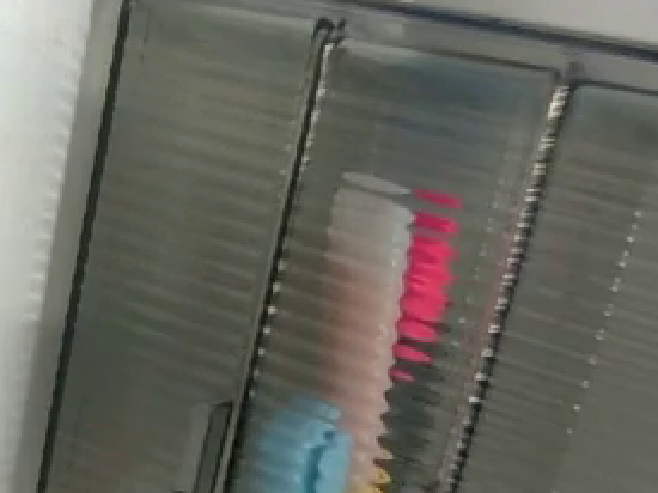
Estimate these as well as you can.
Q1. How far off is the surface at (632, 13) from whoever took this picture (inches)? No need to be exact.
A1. 16 inches

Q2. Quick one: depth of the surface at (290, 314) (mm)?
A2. 209 millimetres

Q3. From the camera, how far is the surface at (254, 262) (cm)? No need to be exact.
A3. 21 centimetres

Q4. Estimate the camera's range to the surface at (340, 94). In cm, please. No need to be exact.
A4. 20 centimetres

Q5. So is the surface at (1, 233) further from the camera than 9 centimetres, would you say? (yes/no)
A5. yes

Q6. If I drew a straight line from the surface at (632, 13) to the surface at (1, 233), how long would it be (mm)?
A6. 299 millimetres

